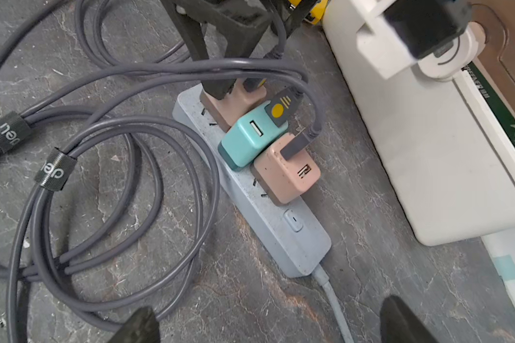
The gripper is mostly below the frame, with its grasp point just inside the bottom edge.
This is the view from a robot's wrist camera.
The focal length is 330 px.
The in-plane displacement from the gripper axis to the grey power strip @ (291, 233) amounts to 2 cm to the right and 9 cm down.
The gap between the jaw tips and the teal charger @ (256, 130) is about 15 cm.
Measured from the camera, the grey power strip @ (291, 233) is 27 cm away.
